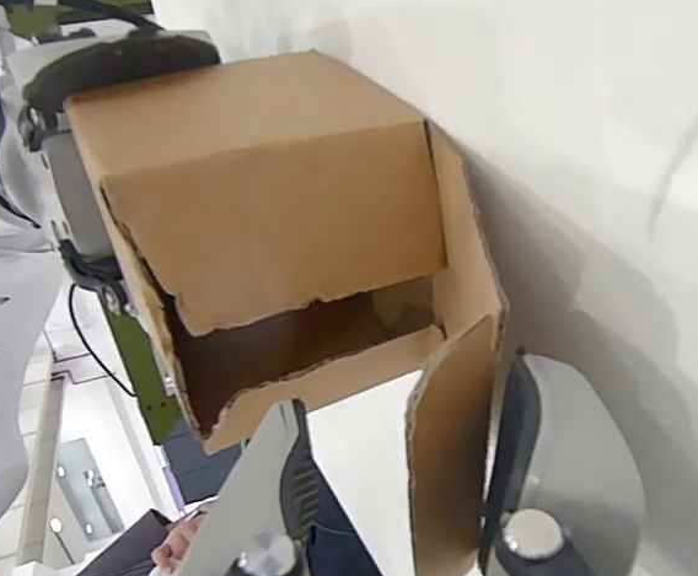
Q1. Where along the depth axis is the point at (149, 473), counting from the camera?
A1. 224.8 in.

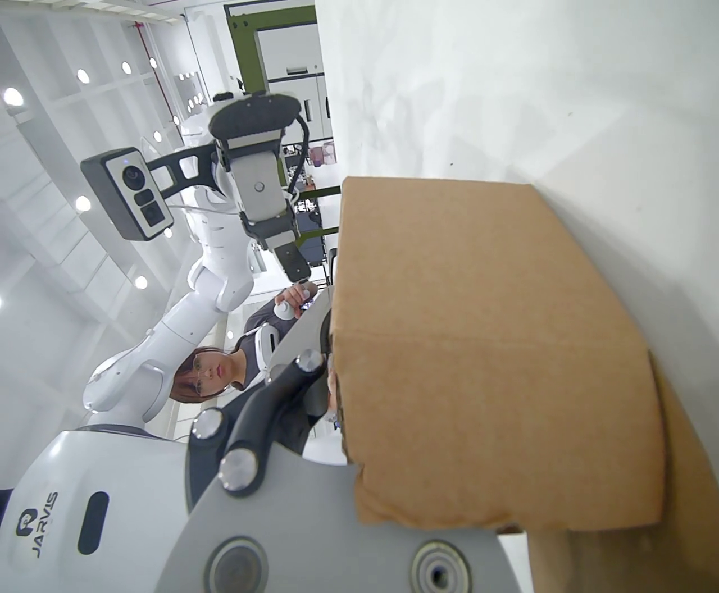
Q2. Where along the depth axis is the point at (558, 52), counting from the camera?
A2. 3.2 in.

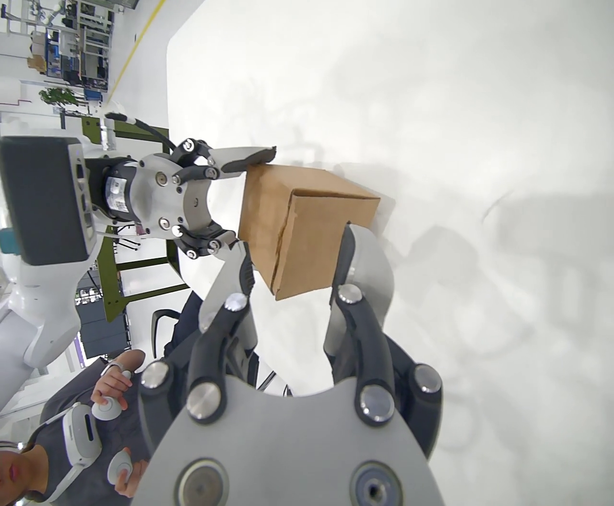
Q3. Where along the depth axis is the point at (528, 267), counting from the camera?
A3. 5.3 in.

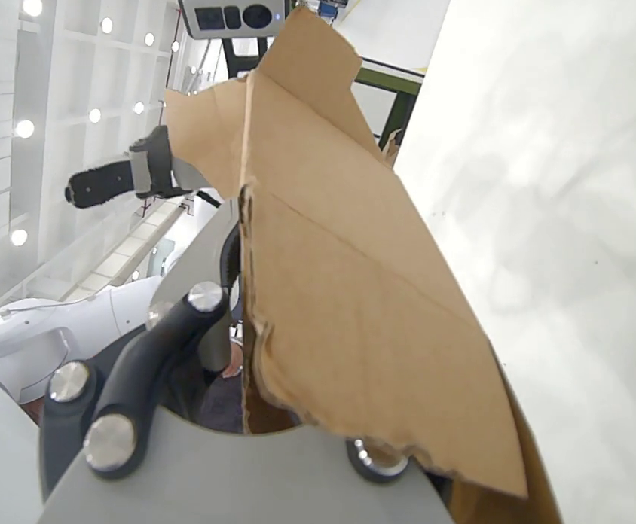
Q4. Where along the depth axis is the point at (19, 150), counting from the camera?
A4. 161.5 in.

